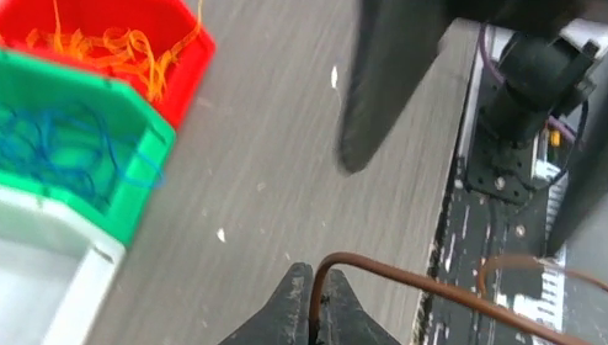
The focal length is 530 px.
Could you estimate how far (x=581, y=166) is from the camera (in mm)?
126

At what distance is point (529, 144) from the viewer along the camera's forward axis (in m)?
0.590

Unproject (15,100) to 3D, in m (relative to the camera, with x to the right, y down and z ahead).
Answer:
(-0.255, -0.063, 0.482)

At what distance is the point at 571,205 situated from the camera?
127mm

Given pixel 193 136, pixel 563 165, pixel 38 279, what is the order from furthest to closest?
pixel 563 165, pixel 193 136, pixel 38 279

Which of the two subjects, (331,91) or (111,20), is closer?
(111,20)

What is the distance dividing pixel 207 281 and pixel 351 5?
0.404m

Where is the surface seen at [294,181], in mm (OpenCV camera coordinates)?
(-9, 10, 528)

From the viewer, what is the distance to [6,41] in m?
0.484

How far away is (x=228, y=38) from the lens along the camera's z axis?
24.30 inches

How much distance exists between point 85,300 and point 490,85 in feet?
1.620

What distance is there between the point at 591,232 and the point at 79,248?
1.637ft

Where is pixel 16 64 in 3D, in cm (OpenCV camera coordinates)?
(-24.0, -8.9, 45.7)

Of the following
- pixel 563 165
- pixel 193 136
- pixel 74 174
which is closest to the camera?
pixel 74 174

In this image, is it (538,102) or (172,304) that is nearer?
(172,304)

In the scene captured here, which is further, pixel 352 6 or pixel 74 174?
pixel 352 6

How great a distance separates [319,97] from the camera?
59.1 centimetres

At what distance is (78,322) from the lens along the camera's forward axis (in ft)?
1.280

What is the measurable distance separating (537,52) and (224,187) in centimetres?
31.8

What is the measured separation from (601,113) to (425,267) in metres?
0.391

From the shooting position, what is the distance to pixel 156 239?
1.547 feet

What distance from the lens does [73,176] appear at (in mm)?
483

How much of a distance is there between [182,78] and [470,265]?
33.2 cm
